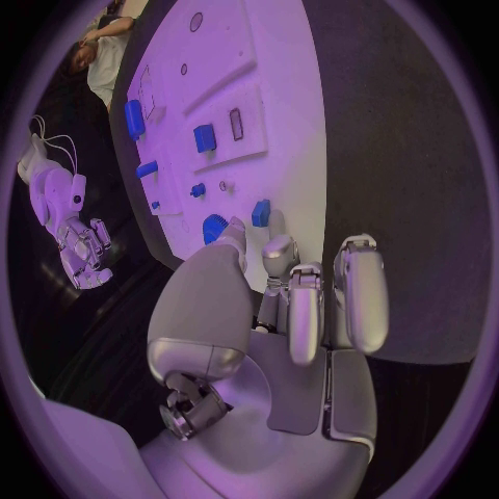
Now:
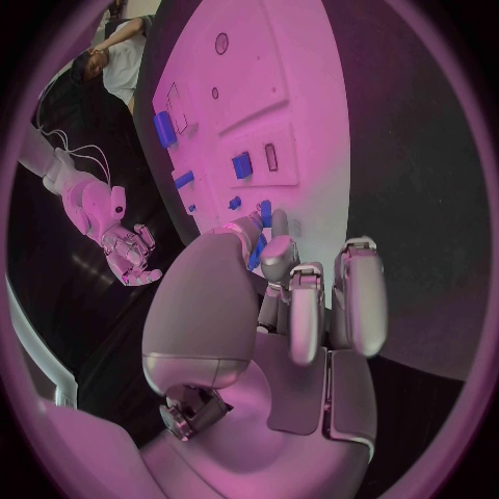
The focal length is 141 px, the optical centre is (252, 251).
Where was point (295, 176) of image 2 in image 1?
[263, 141]
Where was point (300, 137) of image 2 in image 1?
[268, 99]
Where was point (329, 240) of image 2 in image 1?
[306, 217]
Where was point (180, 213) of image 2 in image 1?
[146, 217]
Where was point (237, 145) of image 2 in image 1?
[202, 118]
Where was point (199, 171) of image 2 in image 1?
[163, 158]
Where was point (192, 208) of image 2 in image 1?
[156, 205]
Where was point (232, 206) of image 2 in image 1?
[194, 193]
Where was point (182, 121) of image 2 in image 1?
[150, 103]
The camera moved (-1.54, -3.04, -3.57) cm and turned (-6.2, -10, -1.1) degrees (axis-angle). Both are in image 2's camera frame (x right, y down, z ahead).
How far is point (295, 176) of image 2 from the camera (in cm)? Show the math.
Match in image 1: (263, 141)
Lens distortion: too large to triangulate
Estimated depth ≈ 14.0 cm
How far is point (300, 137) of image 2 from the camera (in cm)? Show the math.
Match in image 1: (268, 99)
Lens distortion: too large to triangulate
Estimated depth ≈ 11.9 cm
